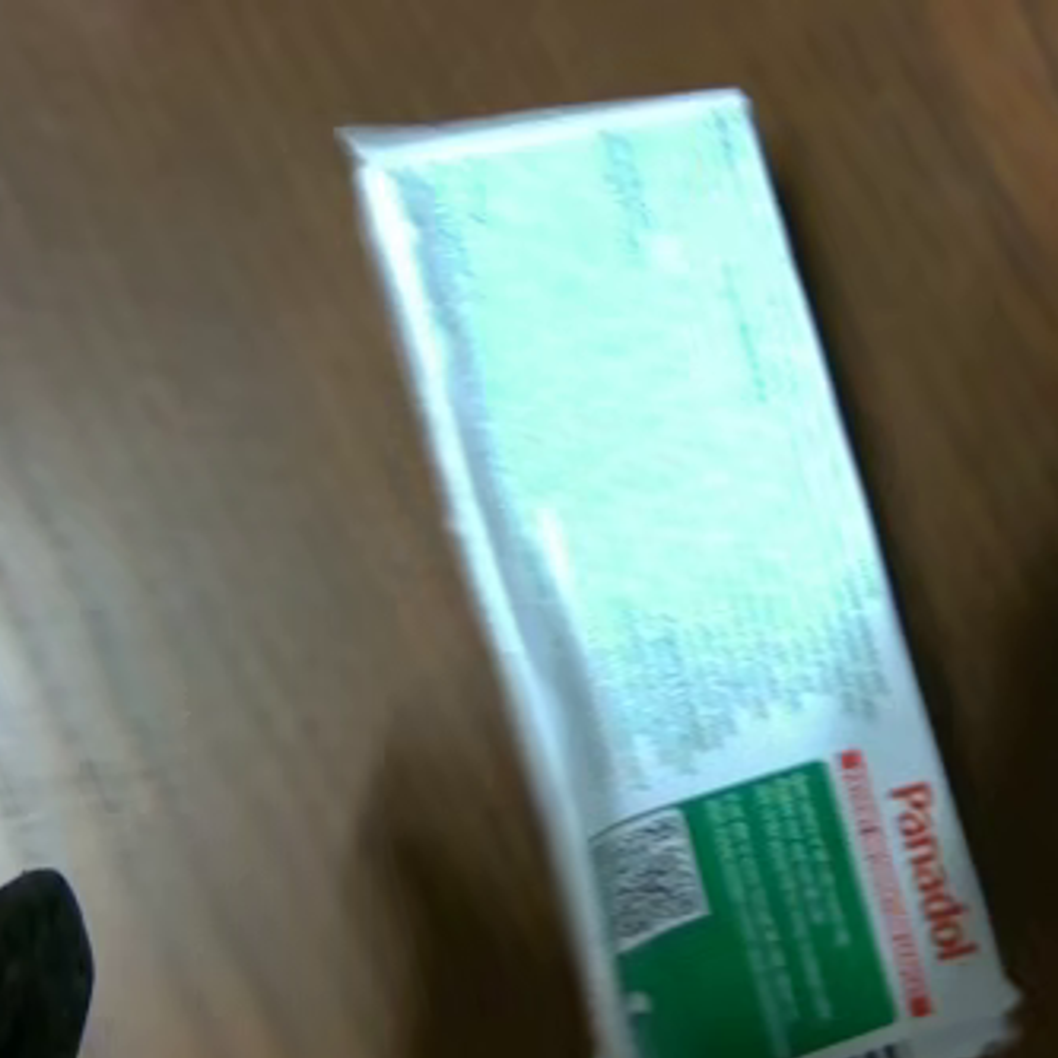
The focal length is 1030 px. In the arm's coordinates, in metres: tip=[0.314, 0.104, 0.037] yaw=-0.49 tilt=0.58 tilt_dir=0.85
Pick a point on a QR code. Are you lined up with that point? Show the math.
QR code: at (656, 891)
Where the gripper would land: (526, 865)
Gap right in the image ≈ 0.013 m
Gap up in the image ≈ 0.000 m
Image right, in the arm's axes = (cos(yaw), sin(yaw)) = (cos(-0.49), sin(-0.49)) = (0.882, -0.471)
Image up, in the arm's axes = (-sin(yaw), cos(yaw)) = (0.471, 0.882)
Move = gap right × image right + gap up × image up = 0.013 × (0.882, -0.471) + 0.000 × (0.471, 0.882) = (0.011, -0.006) m
New position = tip + move = (0.314, 0.104) + (0.011, -0.006) = (0.325, 0.098) m
Distance to move = √(0.011² + (-0.006)²) = 0.013 m
Lined up (within 0.02 m)? 0.013 < 0.02, so yes
